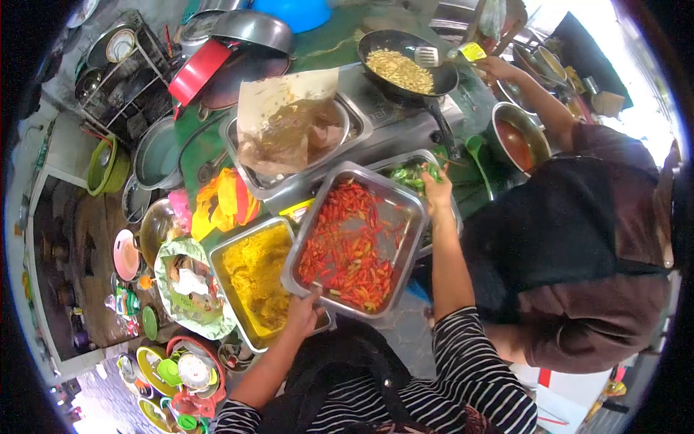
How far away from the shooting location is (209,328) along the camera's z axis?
2.023ft

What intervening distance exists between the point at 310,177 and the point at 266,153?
13.4cm

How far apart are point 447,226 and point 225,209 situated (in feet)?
1.75

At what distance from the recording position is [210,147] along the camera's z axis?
603mm

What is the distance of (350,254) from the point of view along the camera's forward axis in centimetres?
52.6

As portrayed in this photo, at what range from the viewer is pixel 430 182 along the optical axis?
0.45 meters

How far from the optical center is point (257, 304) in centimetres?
56.8

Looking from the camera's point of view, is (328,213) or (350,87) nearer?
(328,213)

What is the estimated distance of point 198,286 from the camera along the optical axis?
659 millimetres

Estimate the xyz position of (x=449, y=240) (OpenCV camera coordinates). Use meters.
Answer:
(0.198, 0.037, 0.396)

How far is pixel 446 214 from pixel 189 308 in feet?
3.08

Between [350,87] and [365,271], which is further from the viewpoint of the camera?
[350,87]

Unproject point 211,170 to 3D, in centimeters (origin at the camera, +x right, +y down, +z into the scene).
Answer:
(-43.0, -15.9, 60.1)

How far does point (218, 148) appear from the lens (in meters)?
0.60

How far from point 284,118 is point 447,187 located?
1.389 feet

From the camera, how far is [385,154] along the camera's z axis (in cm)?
60.0

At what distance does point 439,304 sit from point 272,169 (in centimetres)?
40.3

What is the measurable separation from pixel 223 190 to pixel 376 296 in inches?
18.50

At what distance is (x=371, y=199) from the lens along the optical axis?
22.20 inches

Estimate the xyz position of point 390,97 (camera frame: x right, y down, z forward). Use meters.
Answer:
(0.132, -0.378, 0.599)
